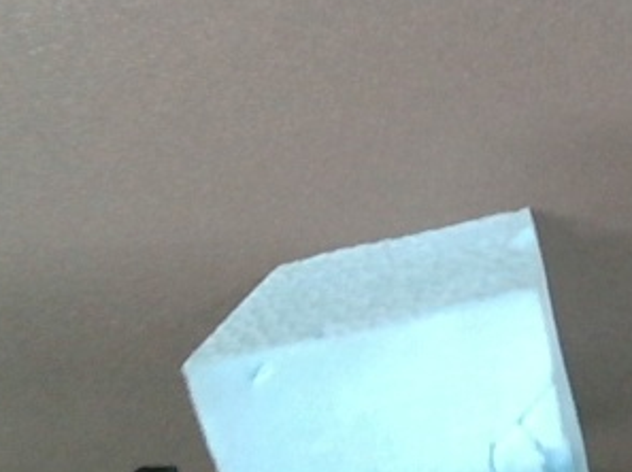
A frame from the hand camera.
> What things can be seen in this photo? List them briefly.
a pale foam-like block, a plain brownish surface, a bit of something dark at the bottom edge
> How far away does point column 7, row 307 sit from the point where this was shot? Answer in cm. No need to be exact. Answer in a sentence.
The z-distance from the camera to point column 7, row 307 is 20 cm.
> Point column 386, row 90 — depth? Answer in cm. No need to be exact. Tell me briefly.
Point column 386, row 90 sits 17 cm from the camera.
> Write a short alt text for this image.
A pale, angular block with a rough sloping face and a few dents, against a plain brownish background.
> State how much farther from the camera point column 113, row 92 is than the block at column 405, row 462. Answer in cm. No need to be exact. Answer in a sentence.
Behind the block at column 405, row 462, at a greater camera distance, sits point column 113, row 92, by 6 cm.
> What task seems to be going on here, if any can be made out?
unclear; perhaps approaching an object to grasp it
